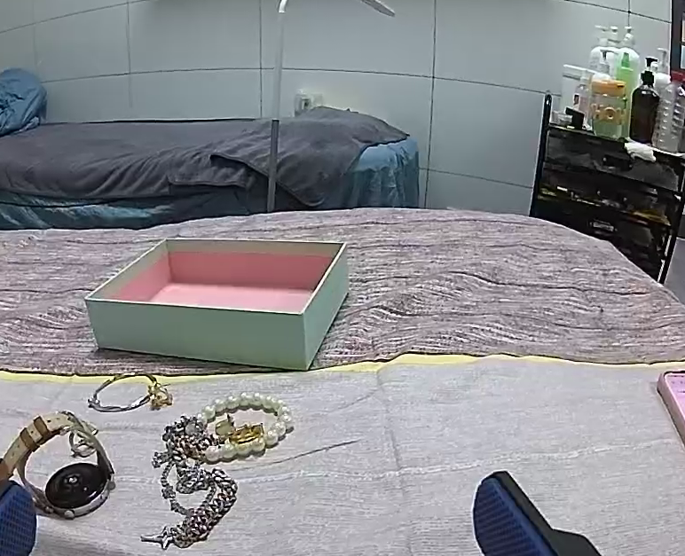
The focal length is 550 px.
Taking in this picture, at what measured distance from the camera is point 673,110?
1003mm

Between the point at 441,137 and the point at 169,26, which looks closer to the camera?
the point at 441,137

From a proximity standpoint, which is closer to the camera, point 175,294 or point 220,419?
point 220,419

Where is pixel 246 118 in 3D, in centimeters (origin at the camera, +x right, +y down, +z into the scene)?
(-32.8, -57.1, 185.7)

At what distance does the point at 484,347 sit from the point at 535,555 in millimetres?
352

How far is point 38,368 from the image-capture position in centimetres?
40.9

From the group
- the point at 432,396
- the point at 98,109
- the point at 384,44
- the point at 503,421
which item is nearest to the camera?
the point at 503,421

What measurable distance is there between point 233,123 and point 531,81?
95.6 cm

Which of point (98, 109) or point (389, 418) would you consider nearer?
point (389, 418)

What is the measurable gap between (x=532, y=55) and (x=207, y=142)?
3.212 ft

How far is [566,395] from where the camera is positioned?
1.161ft

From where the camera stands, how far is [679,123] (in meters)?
1.001

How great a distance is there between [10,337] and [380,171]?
88.7 centimetres

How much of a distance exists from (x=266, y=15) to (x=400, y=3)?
1.510ft

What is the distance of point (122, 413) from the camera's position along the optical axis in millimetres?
352

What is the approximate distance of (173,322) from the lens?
0.412 m

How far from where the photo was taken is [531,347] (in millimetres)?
446

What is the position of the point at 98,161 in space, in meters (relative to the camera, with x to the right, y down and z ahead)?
(-0.617, -0.310, 1.278)

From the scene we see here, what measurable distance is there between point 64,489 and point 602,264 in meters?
0.602

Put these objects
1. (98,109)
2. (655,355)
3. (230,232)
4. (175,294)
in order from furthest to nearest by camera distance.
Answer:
(98,109) → (230,232) → (175,294) → (655,355)

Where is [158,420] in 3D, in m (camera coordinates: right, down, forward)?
(-0.124, 0.097, 0.346)

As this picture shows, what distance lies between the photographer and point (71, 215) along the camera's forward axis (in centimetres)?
129.3

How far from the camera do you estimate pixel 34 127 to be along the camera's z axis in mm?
2030
